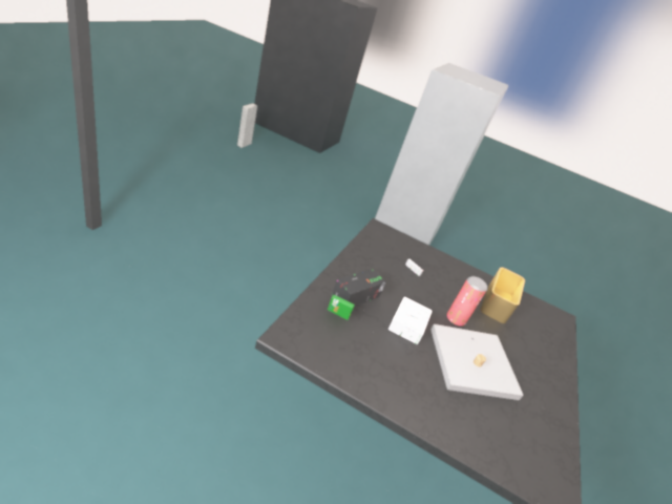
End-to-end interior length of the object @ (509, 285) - 15 centimetres
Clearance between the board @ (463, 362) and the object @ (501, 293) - 9 centimetres
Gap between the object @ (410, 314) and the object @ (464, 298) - 7 centimetres
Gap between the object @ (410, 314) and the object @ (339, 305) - 10 centimetres
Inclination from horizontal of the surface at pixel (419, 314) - 0°
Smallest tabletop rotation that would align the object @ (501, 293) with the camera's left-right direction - 62°
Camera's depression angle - 35°
